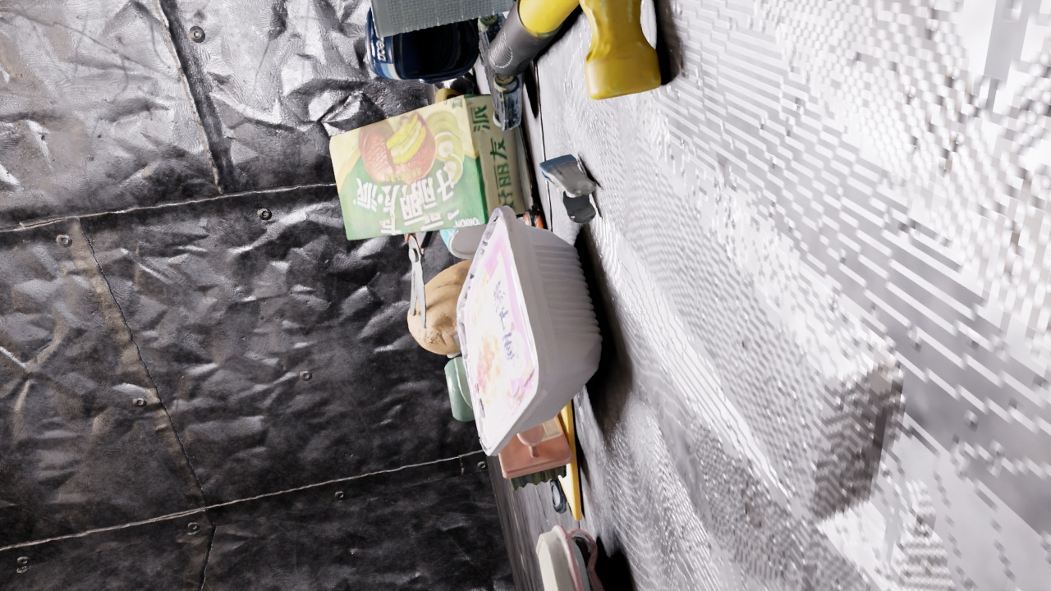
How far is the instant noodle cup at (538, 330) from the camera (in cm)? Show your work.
Endpoints: (502, 206), (544, 422)
Actual size ~ 16.2 cm
Size in pixels = sqrt((544 - 502)**2 + (422 - 206)**2) = 220 px
Focal length ~ 750 px
Distance from the camera = focal length * actual size / size in pixels = 750 * 16.2 / 220 = 55.2 cm
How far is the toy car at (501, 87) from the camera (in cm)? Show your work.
Endpoints: (490, 15), (513, 128)
Actual size ~ 9.2 cm
Size in pixels = sqrt((513 - 490)**2 + (128 - 15)**2) = 115 px
Distance from the camera = focal length * actual size / size in pixels = 750 * 9.2 / 115 = 60.0 cm
